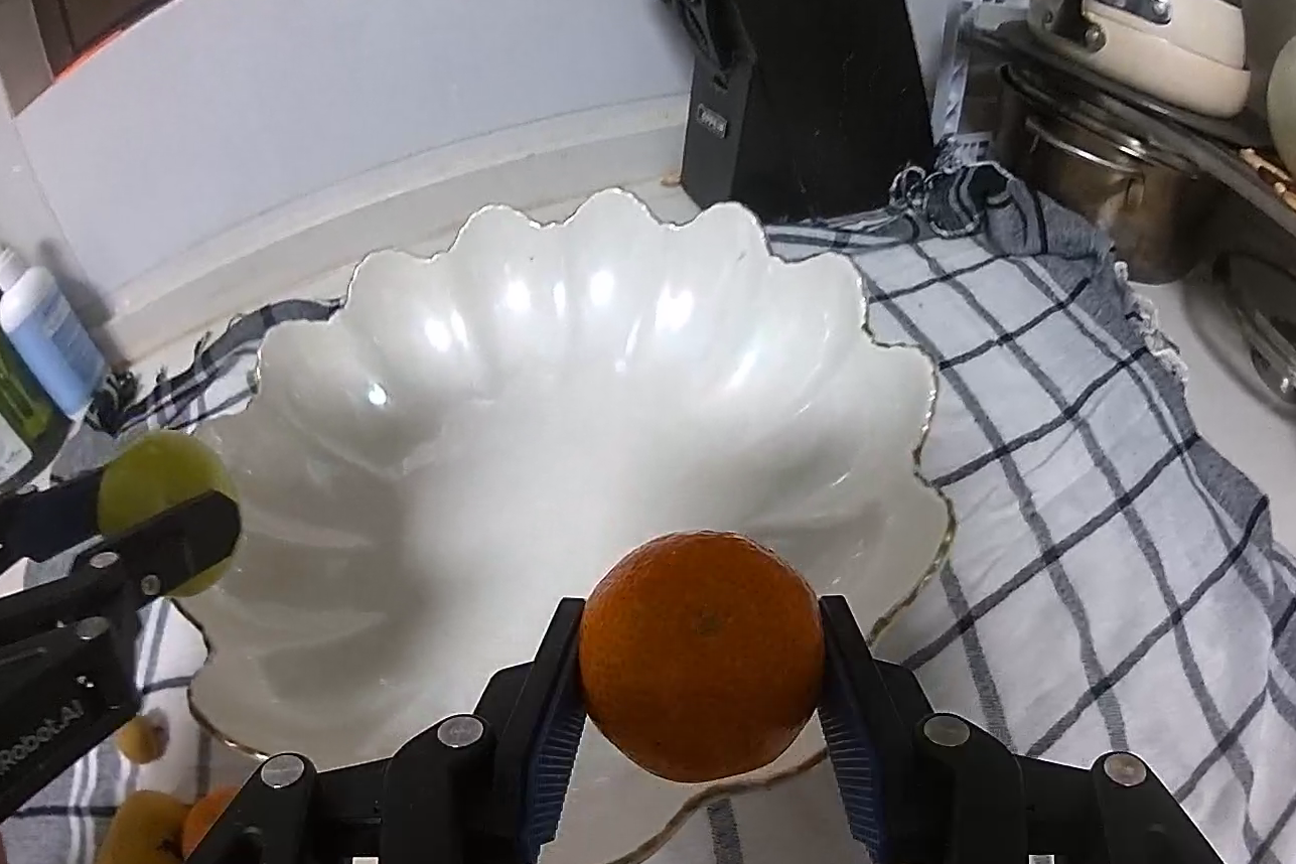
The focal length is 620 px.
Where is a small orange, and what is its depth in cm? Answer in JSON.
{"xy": [700, 636], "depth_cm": 9.1}
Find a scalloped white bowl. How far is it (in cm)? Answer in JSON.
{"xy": [516, 405], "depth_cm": 28.5}
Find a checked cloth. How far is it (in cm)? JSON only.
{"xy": [1114, 595], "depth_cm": 21.1}
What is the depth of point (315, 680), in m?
0.18
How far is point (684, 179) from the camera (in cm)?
41.5
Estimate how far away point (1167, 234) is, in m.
0.32
